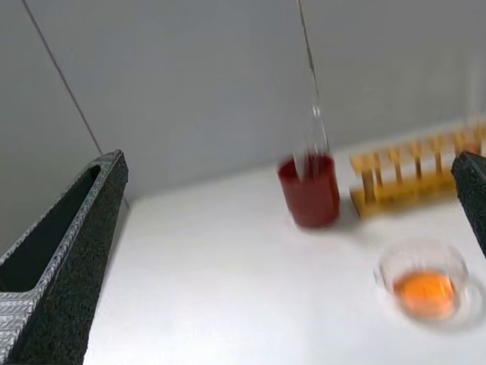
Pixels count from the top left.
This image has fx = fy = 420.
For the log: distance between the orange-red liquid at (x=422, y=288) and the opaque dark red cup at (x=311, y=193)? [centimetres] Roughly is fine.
Roughly 18 centimetres in a straight line.
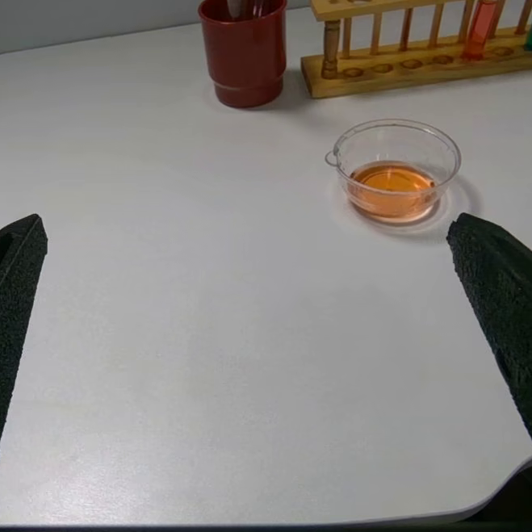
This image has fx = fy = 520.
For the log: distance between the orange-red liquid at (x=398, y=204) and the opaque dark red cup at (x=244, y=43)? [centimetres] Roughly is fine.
Roughly 21 centimetres in a straight line.
